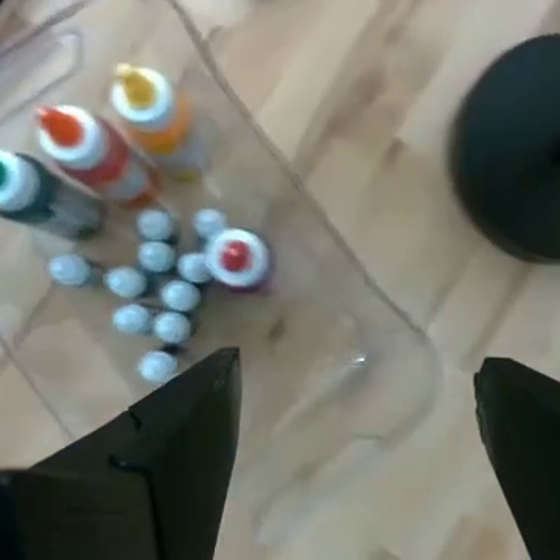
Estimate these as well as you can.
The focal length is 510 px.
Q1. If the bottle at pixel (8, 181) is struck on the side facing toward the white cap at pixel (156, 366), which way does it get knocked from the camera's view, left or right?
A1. left

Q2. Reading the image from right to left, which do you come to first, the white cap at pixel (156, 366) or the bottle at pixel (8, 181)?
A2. the white cap

